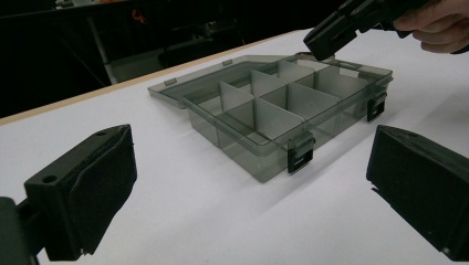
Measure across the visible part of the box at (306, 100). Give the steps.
Actual span: about 21.6 cm
Endpoints: (203, 135), (391, 72)
Apparent span = sqrt((391 - 203)^2 + (135 - 72)^2) = 198 px
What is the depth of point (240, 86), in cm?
30.9
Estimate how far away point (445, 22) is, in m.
0.21
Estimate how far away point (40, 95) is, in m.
1.50
